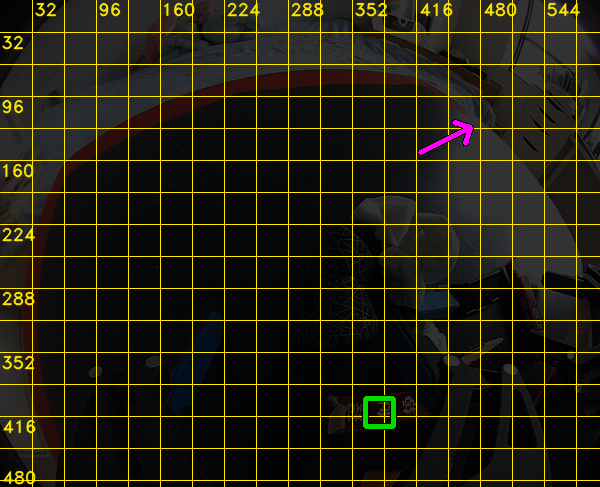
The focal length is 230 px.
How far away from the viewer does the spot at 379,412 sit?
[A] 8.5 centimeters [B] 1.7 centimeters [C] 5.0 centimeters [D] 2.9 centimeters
A
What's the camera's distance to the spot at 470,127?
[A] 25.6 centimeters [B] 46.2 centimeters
A
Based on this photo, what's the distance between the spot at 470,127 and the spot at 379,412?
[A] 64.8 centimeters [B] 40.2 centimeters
B
